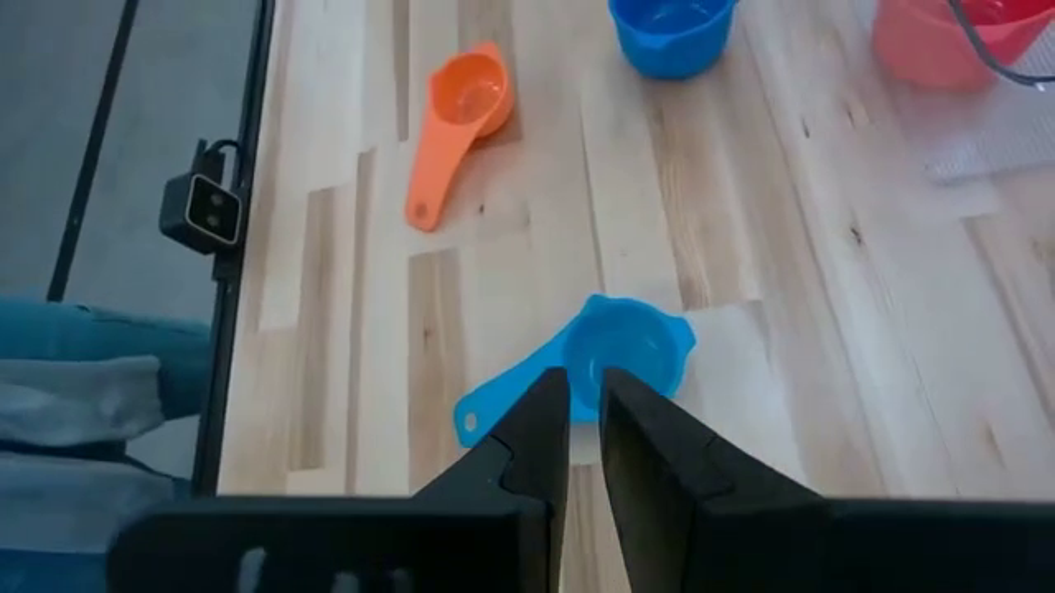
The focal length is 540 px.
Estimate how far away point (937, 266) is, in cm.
28.8
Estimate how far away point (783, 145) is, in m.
0.334
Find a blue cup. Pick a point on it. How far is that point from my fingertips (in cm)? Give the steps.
Where the fingertips would meet: pixel (587, 390), depth ≈ 10.9 cm
Blue cup: pixel (668, 40), depth ≈ 33.2 cm
Ahead = object depth - fingertip depth = 33.2 - 10.9 = 22.3 cm
Right of the fingertips ≈ 7.3 cm
Down from the fingertips ≈ -18.2 cm
Total distance = √(ahead² + right² + down²) = √(22.3² + 7.3² + (-18.2)²) = 29.7 cm
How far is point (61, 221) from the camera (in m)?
1.818
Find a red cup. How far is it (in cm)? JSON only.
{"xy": [920, 46], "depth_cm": 29.6}
